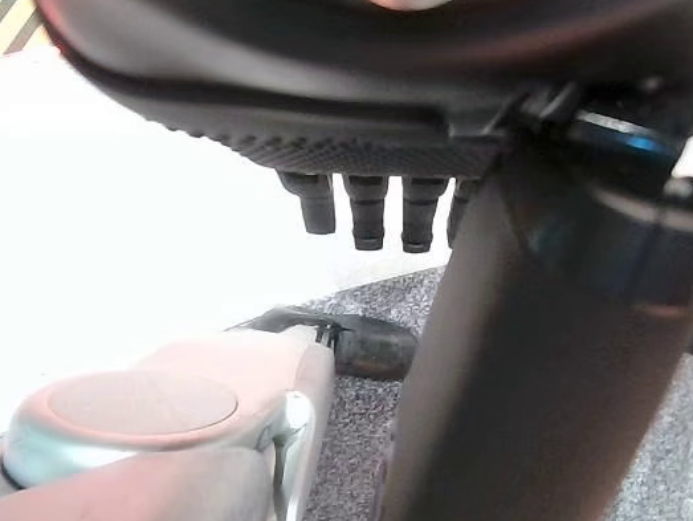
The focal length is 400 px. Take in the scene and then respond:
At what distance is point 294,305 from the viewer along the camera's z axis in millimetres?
489

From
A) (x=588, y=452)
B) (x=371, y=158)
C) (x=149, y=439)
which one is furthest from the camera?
(x=149, y=439)

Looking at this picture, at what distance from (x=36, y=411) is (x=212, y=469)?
5.9 cm

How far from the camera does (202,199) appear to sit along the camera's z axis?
50.8cm

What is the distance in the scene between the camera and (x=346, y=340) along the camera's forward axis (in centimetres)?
44.0

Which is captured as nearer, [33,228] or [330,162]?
[330,162]

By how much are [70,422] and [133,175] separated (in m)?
0.437

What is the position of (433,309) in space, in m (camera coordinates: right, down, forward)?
(0.016, 0.009, 0.073)

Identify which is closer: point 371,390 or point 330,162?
point 330,162

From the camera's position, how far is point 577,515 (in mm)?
60

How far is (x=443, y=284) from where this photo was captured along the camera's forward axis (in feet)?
0.232

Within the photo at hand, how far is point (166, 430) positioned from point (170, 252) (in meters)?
0.389

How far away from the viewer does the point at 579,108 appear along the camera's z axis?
5.5 cm

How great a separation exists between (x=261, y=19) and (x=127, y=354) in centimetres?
50.6

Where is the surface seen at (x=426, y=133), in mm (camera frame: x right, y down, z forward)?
(12, -20, 62)

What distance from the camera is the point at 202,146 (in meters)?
0.518

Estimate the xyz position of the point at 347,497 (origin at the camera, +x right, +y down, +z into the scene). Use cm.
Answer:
(0.2, 27.0, 45.2)

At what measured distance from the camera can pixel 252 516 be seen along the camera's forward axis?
0.145m

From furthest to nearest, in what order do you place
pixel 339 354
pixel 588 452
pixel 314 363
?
1. pixel 339 354
2. pixel 314 363
3. pixel 588 452

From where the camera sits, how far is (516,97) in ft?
0.178

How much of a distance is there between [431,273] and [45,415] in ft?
1.353

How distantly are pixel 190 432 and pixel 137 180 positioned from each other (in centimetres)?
44.1

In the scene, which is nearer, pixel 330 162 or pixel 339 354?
pixel 330 162
